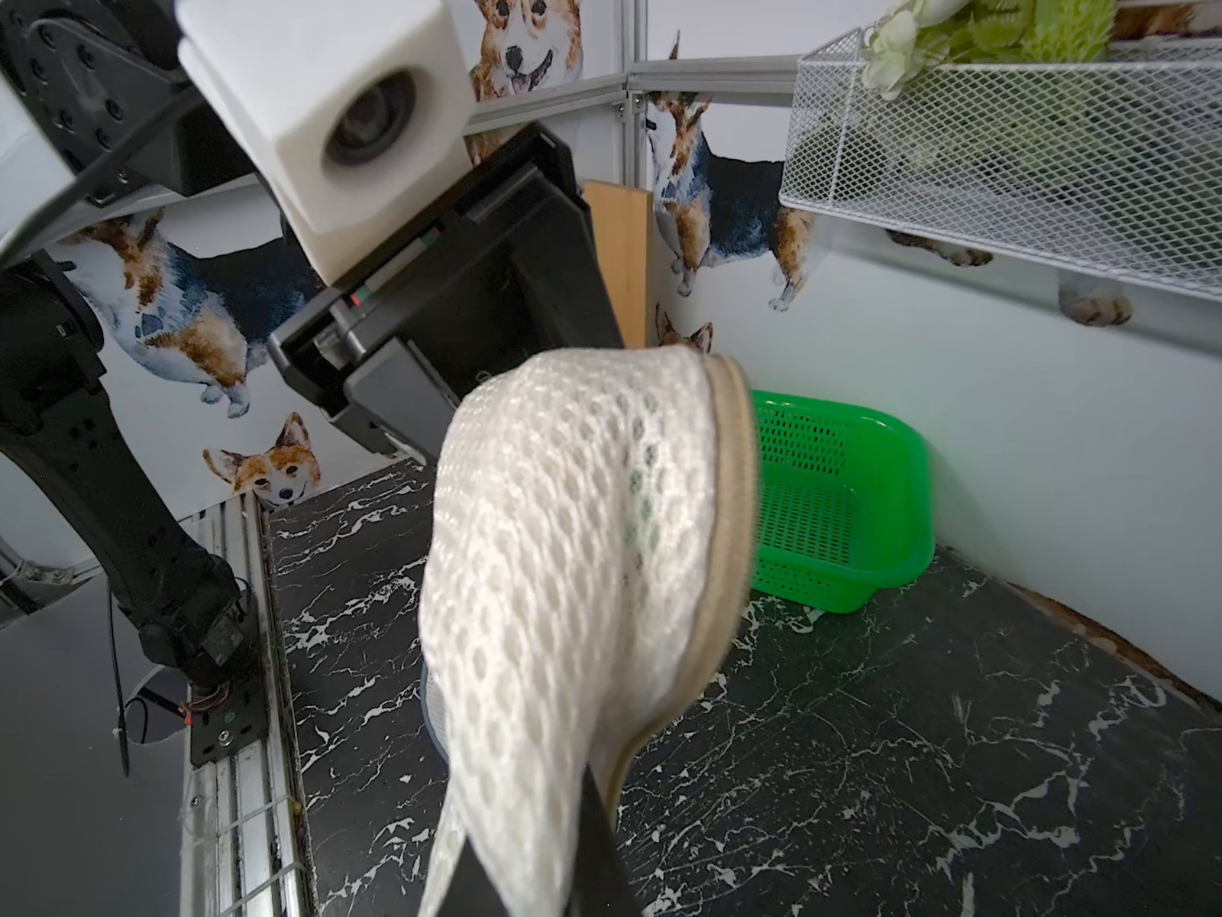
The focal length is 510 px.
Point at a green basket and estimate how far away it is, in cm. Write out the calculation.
Pixel: (844, 460)
Endpoints: (843, 613), (844, 404)
Span in pixels = sqrt((844 - 843)^2 + (613 - 404)^2) = 209 px
True span: about 24.9 cm
Depth = focal length * true span / span in pixels = 510 * 24.9 / 209 = 60.8 cm
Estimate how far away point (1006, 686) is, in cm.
46.9
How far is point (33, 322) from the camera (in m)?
0.334
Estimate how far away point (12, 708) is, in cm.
58.0
